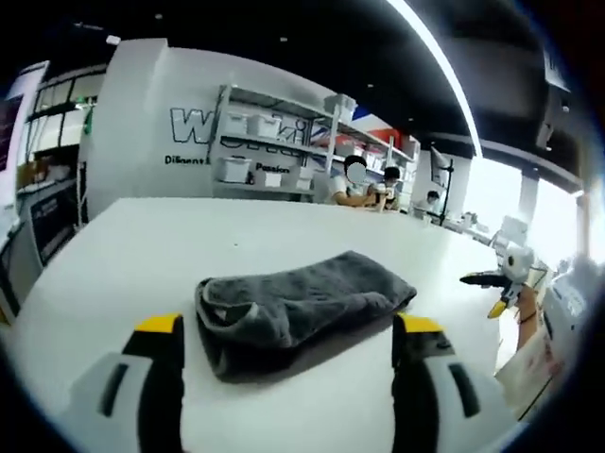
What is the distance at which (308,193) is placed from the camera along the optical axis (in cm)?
257.5

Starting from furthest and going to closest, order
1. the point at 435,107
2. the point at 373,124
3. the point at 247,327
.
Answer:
1. the point at 373,124
2. the point at 435,107
3. the point at 247,327

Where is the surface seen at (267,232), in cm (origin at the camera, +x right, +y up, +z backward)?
(-9.2, -2.0, -61.9)

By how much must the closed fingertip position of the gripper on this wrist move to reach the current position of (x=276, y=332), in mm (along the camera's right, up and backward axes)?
(-14, -38, -25)

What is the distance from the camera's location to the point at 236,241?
20.00 inches

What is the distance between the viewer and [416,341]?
0.068 metres

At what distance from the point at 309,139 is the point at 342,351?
10.459ft

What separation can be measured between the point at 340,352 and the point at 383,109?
14.467ft

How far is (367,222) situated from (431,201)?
3015 mm

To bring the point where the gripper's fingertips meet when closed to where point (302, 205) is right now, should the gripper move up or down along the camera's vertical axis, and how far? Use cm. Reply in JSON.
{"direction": "up", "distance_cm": 18.0}

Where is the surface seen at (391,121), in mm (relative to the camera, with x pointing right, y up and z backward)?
(2188, 2412, -3719)

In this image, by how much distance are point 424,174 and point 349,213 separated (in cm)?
465.1

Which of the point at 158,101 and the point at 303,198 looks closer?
the point at 158,101

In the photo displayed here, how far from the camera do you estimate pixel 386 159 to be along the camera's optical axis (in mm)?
3641

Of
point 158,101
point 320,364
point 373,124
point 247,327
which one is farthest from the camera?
point 373,124

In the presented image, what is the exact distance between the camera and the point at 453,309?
1.030 ft

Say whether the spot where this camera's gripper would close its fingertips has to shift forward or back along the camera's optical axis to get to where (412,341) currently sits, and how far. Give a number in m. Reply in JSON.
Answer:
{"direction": "back", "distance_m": 0.055}

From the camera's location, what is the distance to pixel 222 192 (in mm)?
2326

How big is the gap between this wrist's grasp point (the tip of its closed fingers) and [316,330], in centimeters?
8.9

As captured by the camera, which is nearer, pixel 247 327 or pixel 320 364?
pixel 247 327

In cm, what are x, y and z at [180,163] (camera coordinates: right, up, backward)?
(-137.9, 74.3, -198.7)

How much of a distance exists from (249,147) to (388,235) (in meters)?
2.162

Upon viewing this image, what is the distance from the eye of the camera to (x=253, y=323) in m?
0.140

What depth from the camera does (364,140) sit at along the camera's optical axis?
3.350 meters

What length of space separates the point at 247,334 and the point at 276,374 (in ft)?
0.259

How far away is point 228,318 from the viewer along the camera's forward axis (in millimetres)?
176

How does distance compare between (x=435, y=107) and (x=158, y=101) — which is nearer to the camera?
(x=158, y=101)
